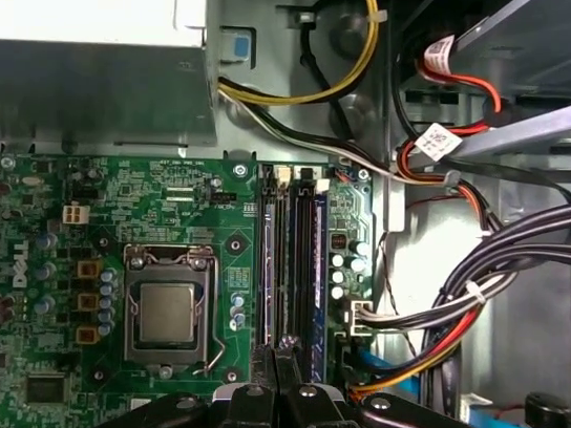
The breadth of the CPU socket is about 4.7cm.
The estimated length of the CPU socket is 6.7cm.
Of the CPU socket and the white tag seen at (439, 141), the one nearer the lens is the white tag.
